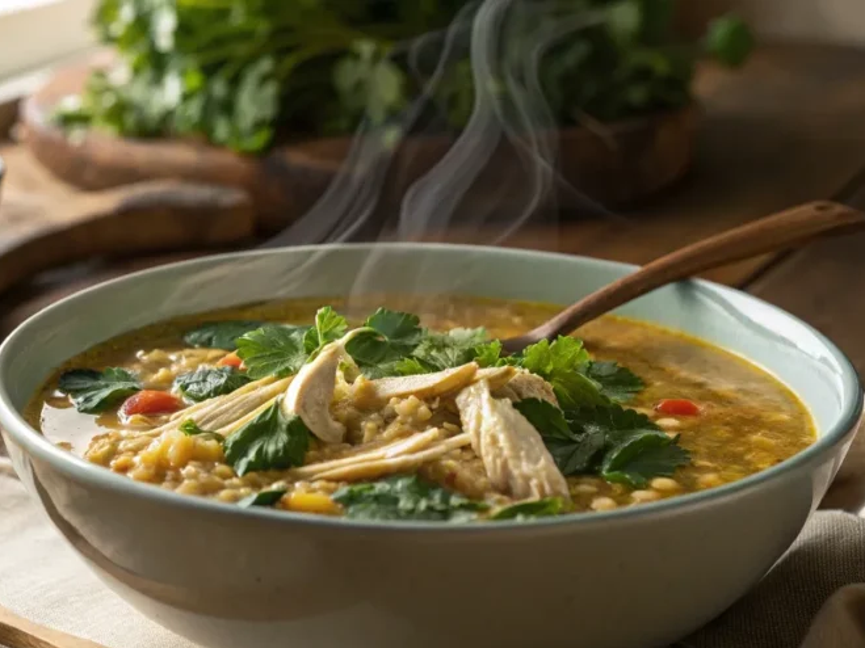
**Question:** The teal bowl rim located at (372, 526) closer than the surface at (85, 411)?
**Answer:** yes

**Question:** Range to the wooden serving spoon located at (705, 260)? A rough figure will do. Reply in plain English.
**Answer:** In this image, the depth of the wooden serving spoon located at (705, 260) is roughly 67cm.

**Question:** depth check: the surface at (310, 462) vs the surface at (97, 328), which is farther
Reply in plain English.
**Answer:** Ranking the surface at (310, 462) and the surface at (97, 328) by depth, the farther comes out as the surface at (97, 328).

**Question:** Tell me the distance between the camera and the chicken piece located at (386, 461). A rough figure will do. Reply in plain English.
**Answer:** From the lens, the chicken piece located at (386, 461) is about 55cm away.

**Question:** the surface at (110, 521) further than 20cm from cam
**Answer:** yes

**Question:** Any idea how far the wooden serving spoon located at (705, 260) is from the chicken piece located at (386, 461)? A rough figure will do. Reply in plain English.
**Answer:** The actual distance between the wooden serving spoon located at (705, 260) and the chicken piece located at (386, 461) is close to 16cm.

